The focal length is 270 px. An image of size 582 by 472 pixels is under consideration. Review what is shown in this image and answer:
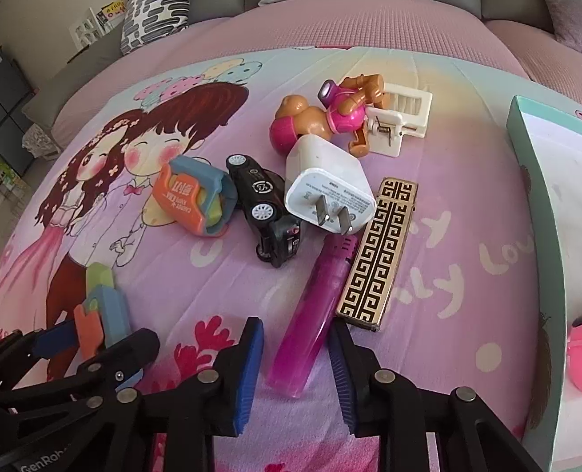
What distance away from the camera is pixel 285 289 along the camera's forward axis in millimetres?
135

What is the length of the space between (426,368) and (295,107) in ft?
0.51

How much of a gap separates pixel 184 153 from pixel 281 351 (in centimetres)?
18.1

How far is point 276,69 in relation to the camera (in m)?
0.26

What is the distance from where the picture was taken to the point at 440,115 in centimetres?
17.3

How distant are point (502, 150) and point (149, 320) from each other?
0.851ft

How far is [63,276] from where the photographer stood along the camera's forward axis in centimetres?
18.2

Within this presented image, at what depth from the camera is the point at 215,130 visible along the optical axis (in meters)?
0.22

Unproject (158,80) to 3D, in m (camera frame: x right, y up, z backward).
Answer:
(-0.217, 0.261, -0.360)

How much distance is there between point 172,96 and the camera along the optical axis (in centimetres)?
28.9

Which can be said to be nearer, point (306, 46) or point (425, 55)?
point (425, 55)

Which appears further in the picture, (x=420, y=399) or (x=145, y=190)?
(x=145, y=190)

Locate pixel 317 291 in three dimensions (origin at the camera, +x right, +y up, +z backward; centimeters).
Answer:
(1.2, -2.4, -11.8)

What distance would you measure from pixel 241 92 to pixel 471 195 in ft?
0.74

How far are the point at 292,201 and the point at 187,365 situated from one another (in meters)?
0.10

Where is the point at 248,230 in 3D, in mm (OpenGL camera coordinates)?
(-25, 4, -160)

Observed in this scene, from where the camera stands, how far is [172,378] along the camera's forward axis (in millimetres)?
120

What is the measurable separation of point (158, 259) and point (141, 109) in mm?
254

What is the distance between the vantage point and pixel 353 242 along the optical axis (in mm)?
126

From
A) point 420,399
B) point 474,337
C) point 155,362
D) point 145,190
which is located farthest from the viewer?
point 145,190

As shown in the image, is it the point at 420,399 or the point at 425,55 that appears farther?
the point at 425,55

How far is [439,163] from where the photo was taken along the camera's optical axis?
152mm

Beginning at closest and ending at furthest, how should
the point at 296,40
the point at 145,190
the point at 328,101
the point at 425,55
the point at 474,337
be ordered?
the point at 474,337 → the point at 328,101 → the point at 145,190 → the point at 425,55 → the point at 296,40
